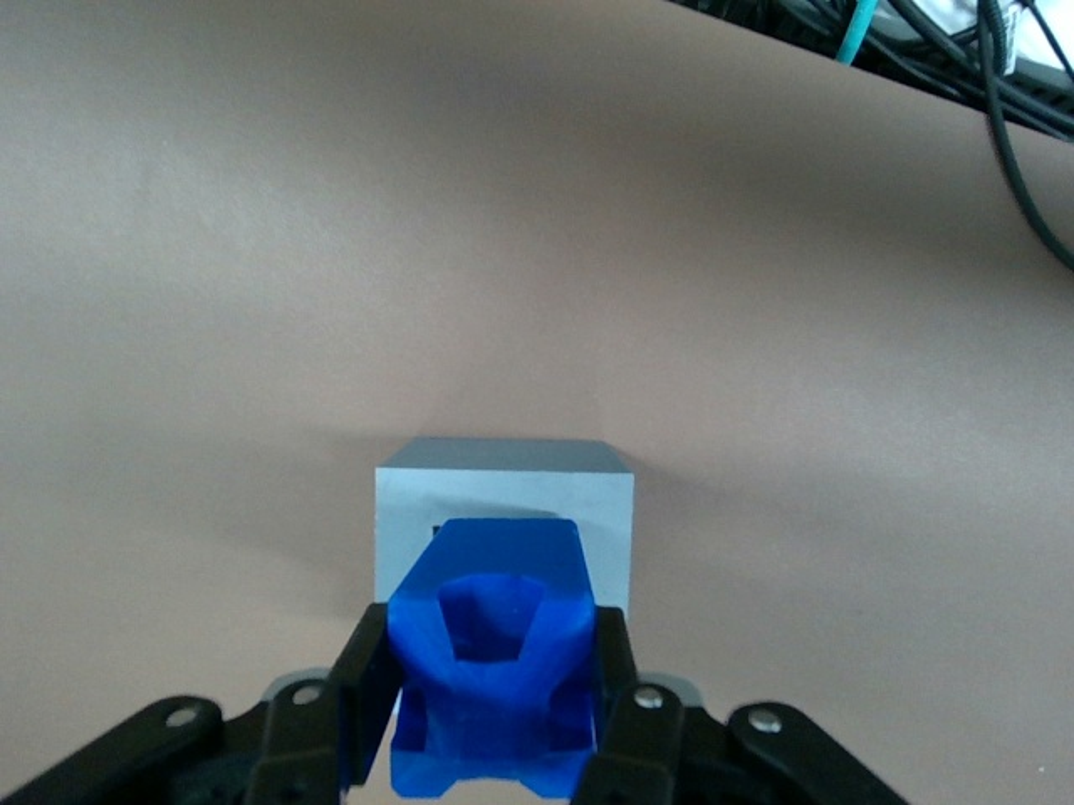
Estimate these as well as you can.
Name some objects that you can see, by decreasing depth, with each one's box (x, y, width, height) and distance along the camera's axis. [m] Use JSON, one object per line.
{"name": "black cable", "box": [898, 25, 79, 30], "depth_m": 0.308}
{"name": "black cable", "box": [977, 10, 97, 260], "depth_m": 0.303}
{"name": "light blue box", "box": [374, 438, 260, 174], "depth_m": 0.224}

